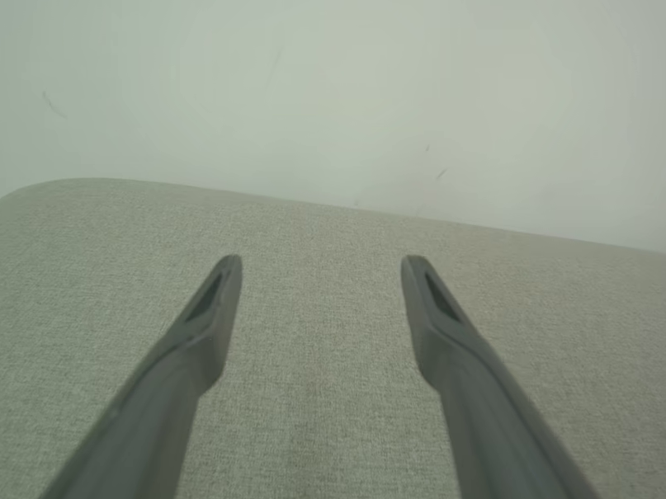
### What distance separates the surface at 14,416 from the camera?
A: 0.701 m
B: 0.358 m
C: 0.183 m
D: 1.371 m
C: 0.183 m

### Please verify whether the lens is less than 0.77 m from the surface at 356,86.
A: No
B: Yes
B: Yes

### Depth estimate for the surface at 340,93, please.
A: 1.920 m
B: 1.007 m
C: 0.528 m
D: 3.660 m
C: 0.528 m

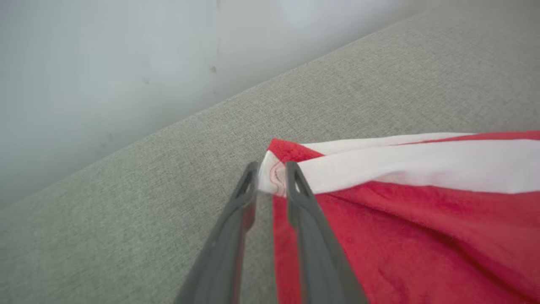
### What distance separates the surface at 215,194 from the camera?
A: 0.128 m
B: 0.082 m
A: 0.128 m

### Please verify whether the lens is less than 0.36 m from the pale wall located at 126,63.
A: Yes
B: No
A: Yes

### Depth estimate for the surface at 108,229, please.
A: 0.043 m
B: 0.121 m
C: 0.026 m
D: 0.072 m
B: 0.121 m

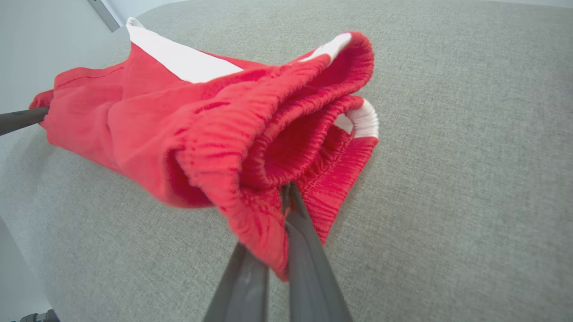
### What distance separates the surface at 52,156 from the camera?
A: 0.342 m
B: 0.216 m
B: 0.216 m

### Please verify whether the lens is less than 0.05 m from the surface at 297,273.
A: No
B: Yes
A: No

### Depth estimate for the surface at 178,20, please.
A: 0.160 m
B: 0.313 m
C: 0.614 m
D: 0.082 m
B: 0.313 m

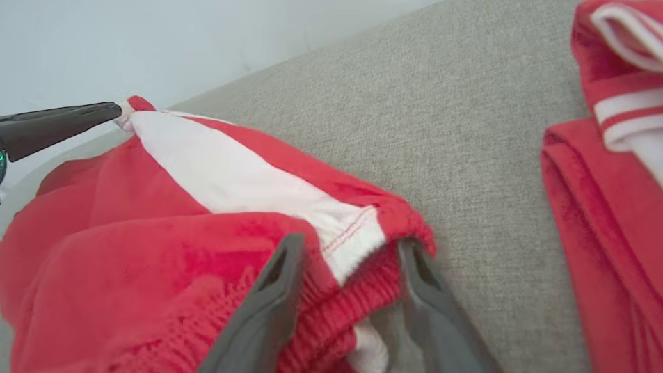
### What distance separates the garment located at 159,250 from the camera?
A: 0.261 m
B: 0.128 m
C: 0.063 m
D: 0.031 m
B: 0.128 m

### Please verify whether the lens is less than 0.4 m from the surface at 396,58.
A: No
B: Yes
B: Yes

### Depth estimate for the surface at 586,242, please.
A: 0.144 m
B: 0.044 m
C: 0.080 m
C: 0.080 m

